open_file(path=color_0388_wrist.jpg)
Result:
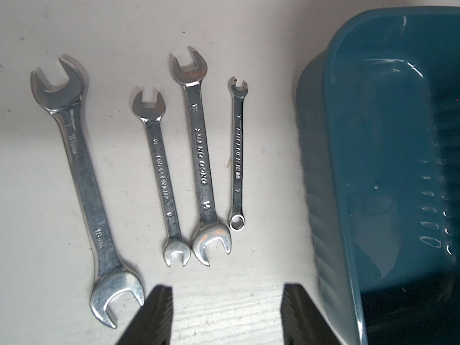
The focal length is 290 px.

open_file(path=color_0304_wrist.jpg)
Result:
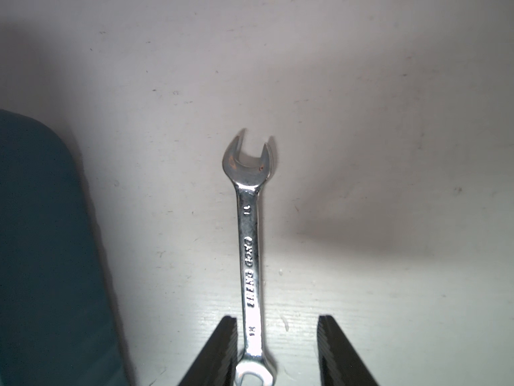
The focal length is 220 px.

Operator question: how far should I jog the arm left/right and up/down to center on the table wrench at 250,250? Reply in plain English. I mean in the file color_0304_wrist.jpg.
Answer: For a straight-on approach to the table wrench at 250,250, shift the end effector 14 millimetres to the left and 4 millimetres up.
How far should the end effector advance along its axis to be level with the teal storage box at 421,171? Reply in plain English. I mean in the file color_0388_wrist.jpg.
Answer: The forward offset of the teal storage box at 421,171 from the gripper's fingertips along the gripper's axis is 159 millimetres.
